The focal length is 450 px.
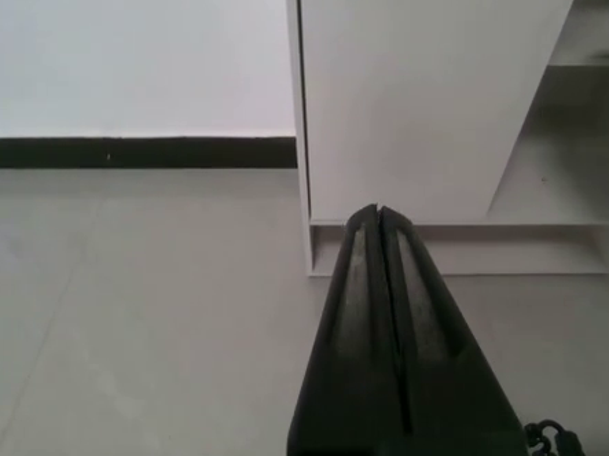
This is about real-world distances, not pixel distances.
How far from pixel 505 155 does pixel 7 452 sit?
25.18 inches

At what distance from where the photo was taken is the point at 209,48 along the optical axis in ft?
2.036

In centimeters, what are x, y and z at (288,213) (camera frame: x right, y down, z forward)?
(-2.6, -2.3, 70.6)

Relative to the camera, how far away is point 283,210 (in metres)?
0.709

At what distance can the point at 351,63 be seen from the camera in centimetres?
38.6

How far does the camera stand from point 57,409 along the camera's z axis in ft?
1.774

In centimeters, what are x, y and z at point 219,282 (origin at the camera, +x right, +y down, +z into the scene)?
(-12.0, 7.6, 63.8)

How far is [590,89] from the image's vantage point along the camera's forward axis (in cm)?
61.3

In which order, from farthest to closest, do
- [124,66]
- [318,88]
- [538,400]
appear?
[124,66] > [538,400] > [318,88]

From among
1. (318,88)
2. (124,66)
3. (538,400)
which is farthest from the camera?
(124,66)

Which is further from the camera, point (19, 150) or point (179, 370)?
point (19, 150)

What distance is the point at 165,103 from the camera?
0.682 meters

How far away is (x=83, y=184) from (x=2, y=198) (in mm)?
121

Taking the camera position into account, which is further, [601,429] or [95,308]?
[95,308]

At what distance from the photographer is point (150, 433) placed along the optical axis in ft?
1.701

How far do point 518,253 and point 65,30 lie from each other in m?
0.698

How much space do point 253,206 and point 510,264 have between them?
0.401 metres

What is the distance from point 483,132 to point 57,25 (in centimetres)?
55.2

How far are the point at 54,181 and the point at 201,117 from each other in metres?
0.272

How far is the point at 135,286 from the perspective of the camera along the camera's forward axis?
0.637 m

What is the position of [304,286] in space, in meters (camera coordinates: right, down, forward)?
(-0.001, 0.082, 0.629)

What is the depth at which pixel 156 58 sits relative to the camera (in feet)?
2.079

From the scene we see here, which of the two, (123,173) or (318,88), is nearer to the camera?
(318,88)
